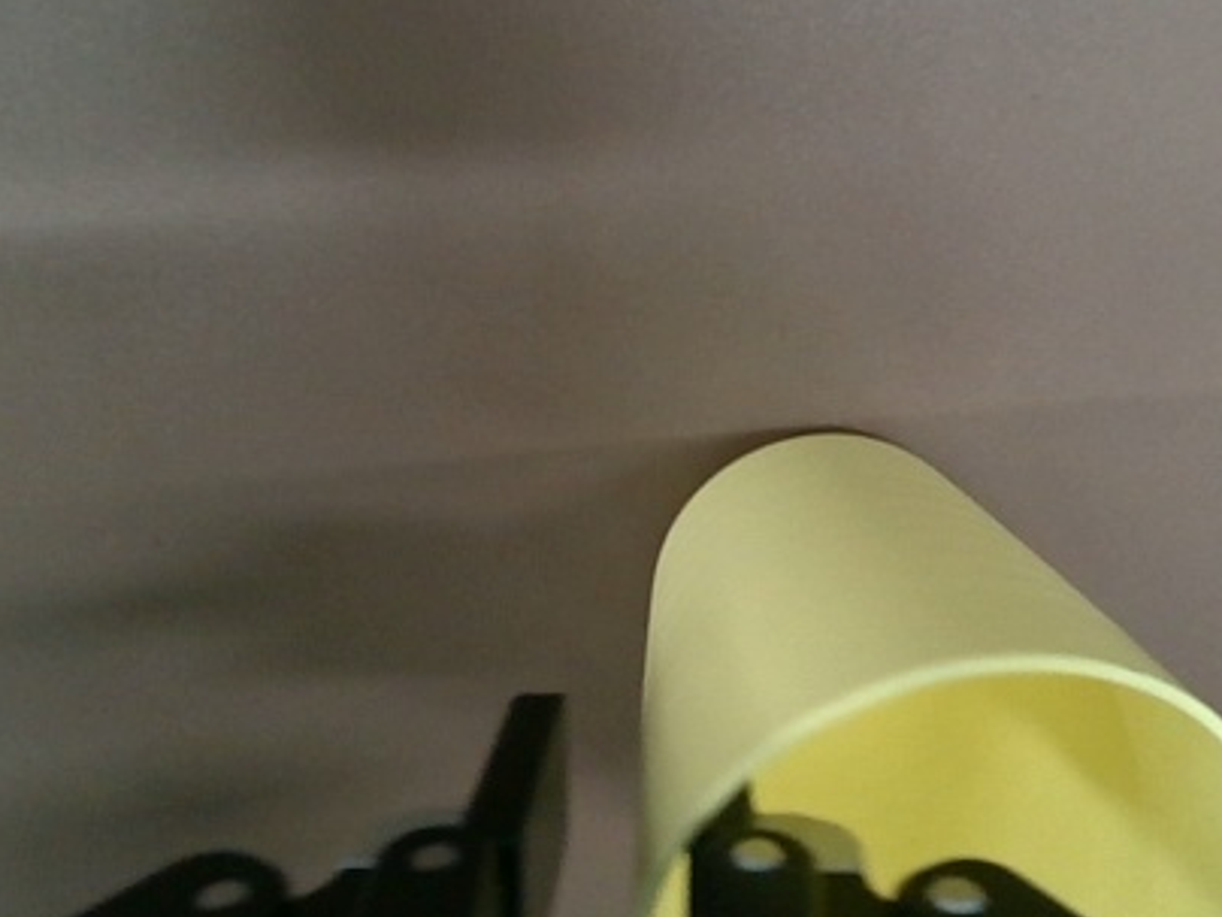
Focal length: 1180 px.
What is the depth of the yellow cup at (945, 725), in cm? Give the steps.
Real size ~ 6.9 cm
Edges: (641, 737), (1216, 716)
Apparent size = sqrt((1216 - 641)**2 + (737 - 716)**2) = 575 px
Distance from the camera = focal length * real size / apparent size = 1180 * 6.9 / 575 = 14.2 cm
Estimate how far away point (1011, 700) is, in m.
0.188
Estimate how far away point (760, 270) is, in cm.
19.1
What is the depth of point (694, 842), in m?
0.122
